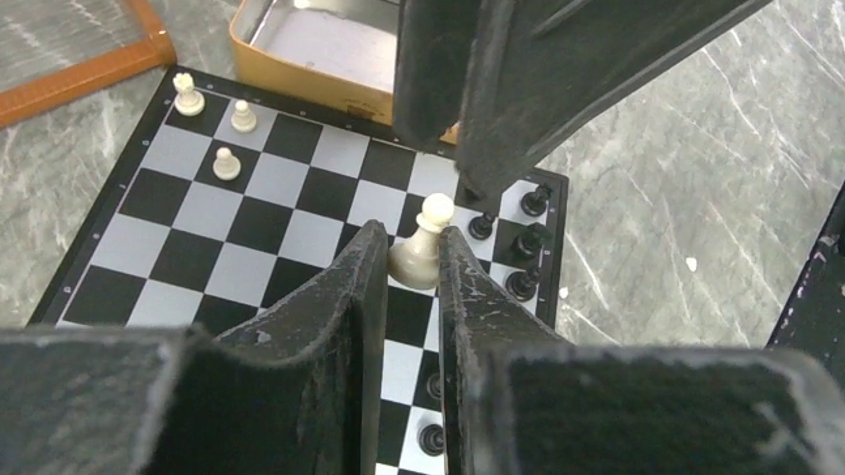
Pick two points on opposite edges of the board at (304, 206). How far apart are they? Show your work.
Physical span ~ 28.9 cm
Edges: (100, 195), (563, 220)
Span in the image = sqrt((563 - 100)**2 + (220 - 195)**2) = 464 px
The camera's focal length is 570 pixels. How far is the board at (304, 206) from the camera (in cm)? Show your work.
Distance = focal length * physical span / span in the image = 570 * 28.9 / 464 = 35.5 cm
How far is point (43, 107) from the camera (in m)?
0.34
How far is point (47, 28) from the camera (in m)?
0.38
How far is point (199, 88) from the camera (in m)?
0.37
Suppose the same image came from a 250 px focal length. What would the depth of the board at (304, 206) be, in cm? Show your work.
Distance = focal length * physical span / span in the image = 250 * 28.9 / 464 = 15.6 cm
